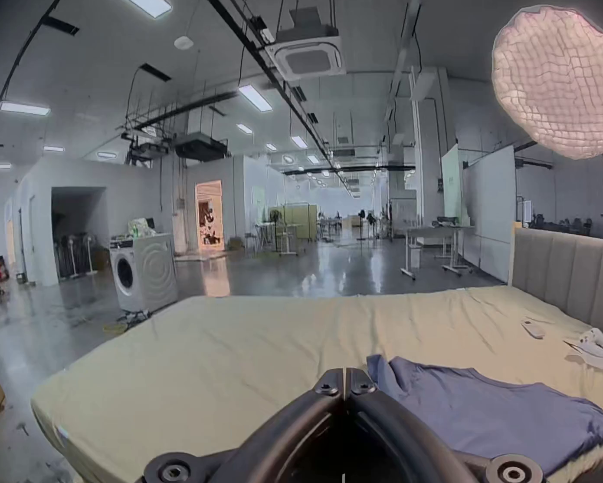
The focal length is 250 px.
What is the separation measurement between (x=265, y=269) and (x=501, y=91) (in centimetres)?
446.0

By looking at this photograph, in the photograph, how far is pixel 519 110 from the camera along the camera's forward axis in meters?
0.89

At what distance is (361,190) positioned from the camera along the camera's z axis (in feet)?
24.65

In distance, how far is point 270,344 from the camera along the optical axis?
31.73 inches

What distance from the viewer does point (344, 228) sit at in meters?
7.46

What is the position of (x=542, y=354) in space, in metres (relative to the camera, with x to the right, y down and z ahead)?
(0.731, 0.339, 0.448)

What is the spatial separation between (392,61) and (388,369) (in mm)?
7179

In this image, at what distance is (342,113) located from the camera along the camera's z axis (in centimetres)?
760.7

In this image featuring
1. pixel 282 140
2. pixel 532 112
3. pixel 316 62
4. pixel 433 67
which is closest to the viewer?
pixel 532 112

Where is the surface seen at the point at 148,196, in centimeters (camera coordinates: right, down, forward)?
(-499.4, -152.2, 707.4)

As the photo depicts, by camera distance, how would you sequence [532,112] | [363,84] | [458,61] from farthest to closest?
[363,84]
[458,61]
[532,112]

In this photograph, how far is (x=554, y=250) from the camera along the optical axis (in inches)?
27.94

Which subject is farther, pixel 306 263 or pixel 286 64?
pixel 306 263

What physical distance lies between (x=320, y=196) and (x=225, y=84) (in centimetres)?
453.3

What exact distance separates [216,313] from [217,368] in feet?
1.71

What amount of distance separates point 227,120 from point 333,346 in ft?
27.68

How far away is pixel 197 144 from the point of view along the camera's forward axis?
6.59m

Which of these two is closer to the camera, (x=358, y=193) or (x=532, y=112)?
(x=532, y=112)

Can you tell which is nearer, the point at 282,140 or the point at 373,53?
the point at 373,53

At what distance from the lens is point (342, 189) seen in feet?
25.02

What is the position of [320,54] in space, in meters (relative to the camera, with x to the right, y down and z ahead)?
(0.154, -2.684, 2.916)

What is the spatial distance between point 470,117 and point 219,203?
825.1 cm

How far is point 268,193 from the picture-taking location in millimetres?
8017
